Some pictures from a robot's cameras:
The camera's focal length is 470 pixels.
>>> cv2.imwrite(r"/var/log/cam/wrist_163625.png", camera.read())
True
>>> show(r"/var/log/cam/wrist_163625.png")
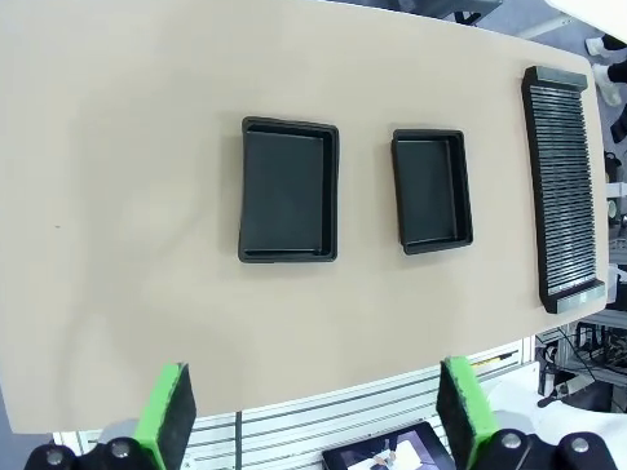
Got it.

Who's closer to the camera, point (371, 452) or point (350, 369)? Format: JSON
{"estimate": "point (350, 369)"}
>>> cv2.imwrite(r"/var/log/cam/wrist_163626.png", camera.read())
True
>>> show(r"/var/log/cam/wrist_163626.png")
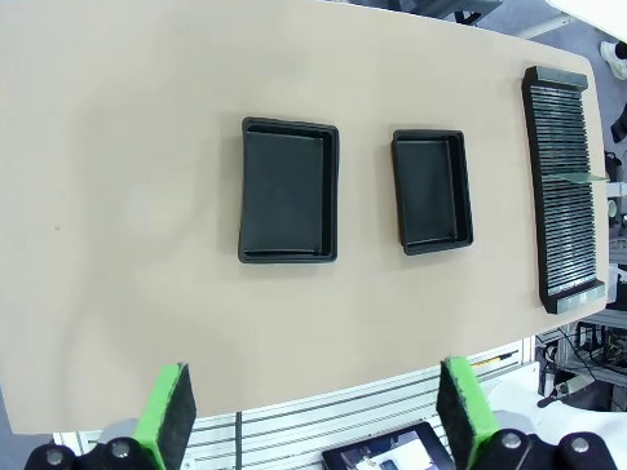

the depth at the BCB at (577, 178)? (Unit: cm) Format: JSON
{"estimate_cm": 83.3}
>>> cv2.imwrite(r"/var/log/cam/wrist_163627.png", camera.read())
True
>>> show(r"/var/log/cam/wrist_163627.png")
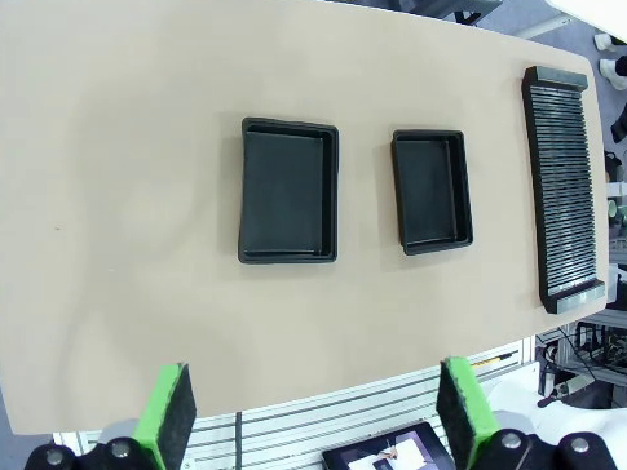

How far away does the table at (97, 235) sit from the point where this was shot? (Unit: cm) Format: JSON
{"estimate_cm": 54.8}
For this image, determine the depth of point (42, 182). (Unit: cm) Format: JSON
{"estimate_cm": 51.7}
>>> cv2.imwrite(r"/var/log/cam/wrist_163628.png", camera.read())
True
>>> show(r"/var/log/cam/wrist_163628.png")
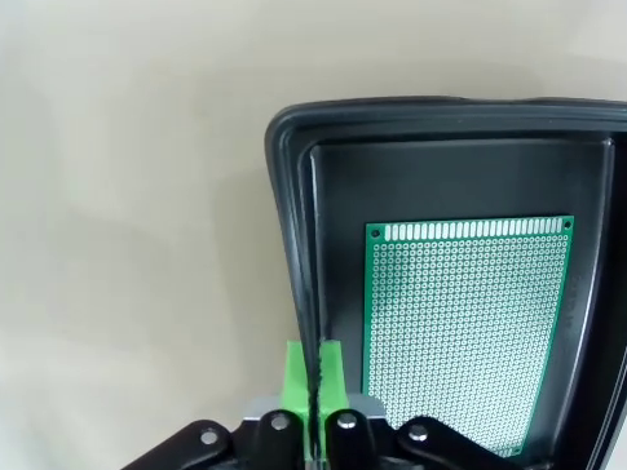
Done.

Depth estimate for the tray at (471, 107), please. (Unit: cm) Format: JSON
{"estimate_cm": 11.0}
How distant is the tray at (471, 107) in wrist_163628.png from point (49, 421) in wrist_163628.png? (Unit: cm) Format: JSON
{"estimate_cm": 20.4}
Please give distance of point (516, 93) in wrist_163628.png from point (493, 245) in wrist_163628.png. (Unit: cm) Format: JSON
{"estimate_cm": 5.3}
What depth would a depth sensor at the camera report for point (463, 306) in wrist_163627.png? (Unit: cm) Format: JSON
{"estimate_cm": 77.2}
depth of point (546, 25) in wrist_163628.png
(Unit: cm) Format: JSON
{"estimate_cm": 13.5}
